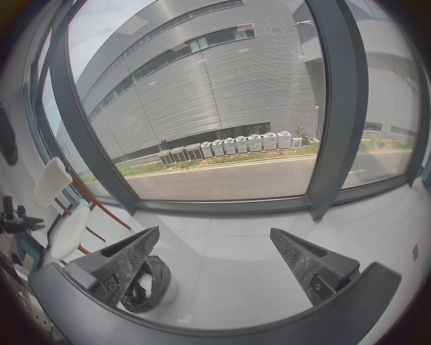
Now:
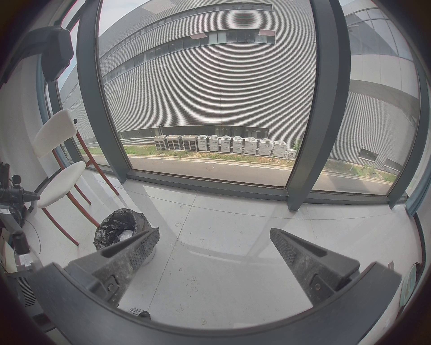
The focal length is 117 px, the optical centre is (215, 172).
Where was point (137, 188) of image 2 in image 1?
[149, 219]
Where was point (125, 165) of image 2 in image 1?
[132, 196]
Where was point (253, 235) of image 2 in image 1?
[280, 256]
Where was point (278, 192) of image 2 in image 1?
[298, 202]
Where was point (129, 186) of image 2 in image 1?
[141, 217]
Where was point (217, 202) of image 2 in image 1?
[235, 224]
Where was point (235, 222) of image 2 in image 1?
[258, 245]
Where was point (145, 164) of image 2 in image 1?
[151, 191]
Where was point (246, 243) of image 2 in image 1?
[273, 267]
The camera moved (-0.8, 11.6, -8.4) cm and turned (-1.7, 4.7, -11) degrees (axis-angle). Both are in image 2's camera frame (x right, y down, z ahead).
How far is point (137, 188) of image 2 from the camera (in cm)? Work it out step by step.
Same point in image 1: (149, 219)
Lens distortion: too large to triangulate
Depth ≈ 90.8 cm
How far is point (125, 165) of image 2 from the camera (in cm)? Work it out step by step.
Same point in image 1: (132, 196)
Lens distortion: too large to triangulate
Depth ≈ 97.8 cm
